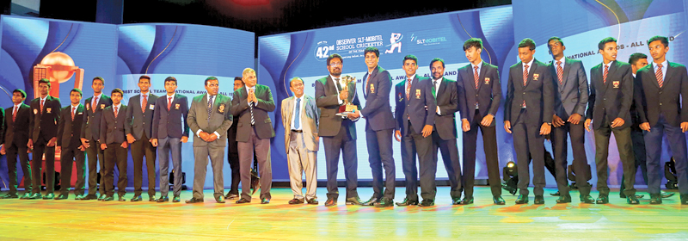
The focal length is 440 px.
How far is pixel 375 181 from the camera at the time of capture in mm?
3789

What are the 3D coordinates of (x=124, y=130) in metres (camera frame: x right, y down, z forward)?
(-2.41, 0.11, 4.85)

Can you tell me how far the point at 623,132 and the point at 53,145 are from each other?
5982 mm

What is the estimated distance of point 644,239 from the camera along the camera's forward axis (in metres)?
1.75

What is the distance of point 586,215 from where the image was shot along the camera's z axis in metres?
2.61

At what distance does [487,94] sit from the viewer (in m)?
3.62

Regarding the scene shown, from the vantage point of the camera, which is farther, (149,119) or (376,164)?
(149,119)

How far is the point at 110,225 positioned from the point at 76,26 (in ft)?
18.9

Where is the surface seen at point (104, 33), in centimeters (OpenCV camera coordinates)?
(-384, -140, 707)

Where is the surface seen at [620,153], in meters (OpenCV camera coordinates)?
(2.22, 0.27, 3.54)

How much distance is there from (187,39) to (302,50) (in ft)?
6.08

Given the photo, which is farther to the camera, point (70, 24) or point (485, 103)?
point (70, 24)

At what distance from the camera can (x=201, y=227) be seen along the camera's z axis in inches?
92.0

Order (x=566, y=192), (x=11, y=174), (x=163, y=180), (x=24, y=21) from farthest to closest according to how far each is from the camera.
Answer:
(x=24, y=21) > (x=11, y=174) > (x=163, y=180) > (x=566, y=192)

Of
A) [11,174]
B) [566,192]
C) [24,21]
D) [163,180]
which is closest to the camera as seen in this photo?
[566,192]

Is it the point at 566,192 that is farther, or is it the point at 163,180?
the point at 163,180

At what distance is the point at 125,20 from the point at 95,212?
674 cm

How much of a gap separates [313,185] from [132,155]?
211cm

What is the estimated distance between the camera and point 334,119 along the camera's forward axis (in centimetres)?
381

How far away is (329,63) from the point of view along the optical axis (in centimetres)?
393

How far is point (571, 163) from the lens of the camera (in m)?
5.32

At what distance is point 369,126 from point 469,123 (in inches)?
32.6

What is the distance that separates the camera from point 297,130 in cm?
414
